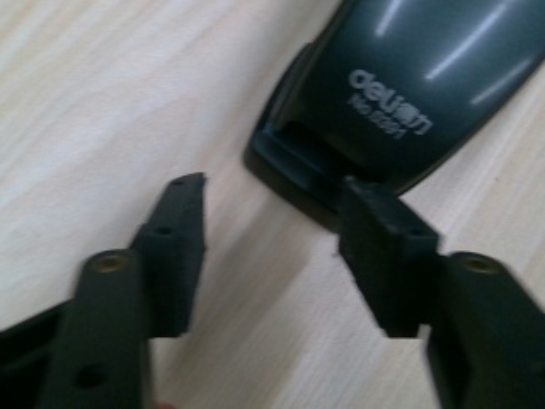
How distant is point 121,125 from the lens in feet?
0.394

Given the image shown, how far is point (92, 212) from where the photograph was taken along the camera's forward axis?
11.4 cm

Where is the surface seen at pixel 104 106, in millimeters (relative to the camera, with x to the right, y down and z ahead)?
(-56, -33, 120)

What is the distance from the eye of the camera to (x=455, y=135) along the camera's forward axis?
92mm

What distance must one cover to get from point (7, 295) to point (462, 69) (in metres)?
0.138

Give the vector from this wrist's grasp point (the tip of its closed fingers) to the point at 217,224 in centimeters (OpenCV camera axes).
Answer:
(-2.1, 0.4, 0.9)

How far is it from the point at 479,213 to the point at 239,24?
11.2 cm

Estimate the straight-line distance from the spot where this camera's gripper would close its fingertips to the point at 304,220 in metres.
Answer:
0.017

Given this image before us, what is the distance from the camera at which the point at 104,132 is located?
4.67 inches

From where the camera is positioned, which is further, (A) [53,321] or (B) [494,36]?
(B) [494,36]

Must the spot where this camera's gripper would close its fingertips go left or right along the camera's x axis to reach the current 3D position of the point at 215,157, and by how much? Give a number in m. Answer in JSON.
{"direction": "left", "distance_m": 0.023}

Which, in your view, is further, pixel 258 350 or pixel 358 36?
pixel 258 350

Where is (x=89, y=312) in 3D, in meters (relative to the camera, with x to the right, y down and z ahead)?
(-0.029, 0.017, 0.057)

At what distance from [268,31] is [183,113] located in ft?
0.146

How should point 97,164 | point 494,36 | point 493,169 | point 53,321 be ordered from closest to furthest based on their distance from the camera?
point 53,321, point 494,36, point 97,164, point 493,169

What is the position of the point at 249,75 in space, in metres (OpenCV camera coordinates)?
(-0.008, -0.046, 0.131)

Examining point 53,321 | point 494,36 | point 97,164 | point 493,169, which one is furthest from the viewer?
point 493,169

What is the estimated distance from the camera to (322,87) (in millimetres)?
96

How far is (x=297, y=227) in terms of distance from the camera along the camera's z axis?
0.126 m

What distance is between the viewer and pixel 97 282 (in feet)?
0.208

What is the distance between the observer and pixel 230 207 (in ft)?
0.403

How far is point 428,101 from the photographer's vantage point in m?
0.090

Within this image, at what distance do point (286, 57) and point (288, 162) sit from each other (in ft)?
0.148

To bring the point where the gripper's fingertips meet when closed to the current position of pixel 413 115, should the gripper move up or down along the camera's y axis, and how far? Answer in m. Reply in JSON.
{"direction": "up", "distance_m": 0.024}

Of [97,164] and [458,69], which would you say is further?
[97,164]

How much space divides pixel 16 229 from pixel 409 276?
11.2 cm
